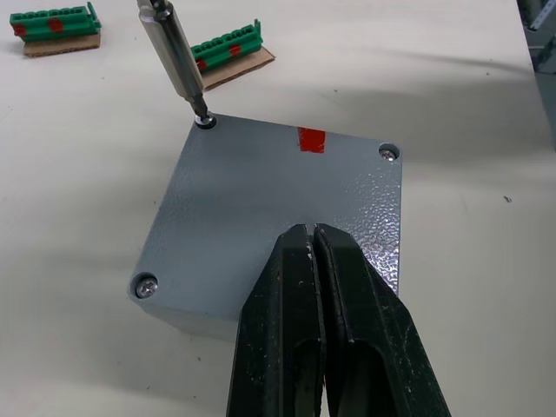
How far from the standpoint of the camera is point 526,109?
0.19 meters

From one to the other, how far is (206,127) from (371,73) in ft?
0.43

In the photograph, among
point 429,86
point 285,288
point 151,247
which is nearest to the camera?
point 285,288

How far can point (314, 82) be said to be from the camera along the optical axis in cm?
20.1

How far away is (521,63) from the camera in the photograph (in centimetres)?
21.4

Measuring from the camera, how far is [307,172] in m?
0.11

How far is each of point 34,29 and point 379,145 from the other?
21.0 cm

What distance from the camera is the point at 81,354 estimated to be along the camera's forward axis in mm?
123

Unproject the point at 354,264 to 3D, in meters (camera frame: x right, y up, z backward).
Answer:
(0.016, -0.012, -0.074)

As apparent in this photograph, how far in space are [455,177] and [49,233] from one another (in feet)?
0.62

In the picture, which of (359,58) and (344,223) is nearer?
(344,223)

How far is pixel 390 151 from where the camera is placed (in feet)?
0.38

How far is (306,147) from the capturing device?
11.3 cm

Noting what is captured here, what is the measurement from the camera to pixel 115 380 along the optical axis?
0.391 ft

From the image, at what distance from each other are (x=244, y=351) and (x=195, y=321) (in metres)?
0.05

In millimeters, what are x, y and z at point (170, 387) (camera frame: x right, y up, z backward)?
(-38, -63, -119)

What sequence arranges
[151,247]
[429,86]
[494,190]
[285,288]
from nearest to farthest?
[285,288] → [151,247] → [494,190] → [429,86]

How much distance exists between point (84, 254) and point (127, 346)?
0.04 meters

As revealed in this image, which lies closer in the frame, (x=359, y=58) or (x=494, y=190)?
(x=494, y=190)

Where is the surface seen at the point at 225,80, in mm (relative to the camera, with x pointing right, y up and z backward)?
(-31, 74, -198)

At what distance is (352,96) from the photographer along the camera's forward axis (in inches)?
7.67

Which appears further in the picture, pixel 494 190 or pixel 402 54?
pixel 402 54

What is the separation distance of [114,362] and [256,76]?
16.3 centimetres
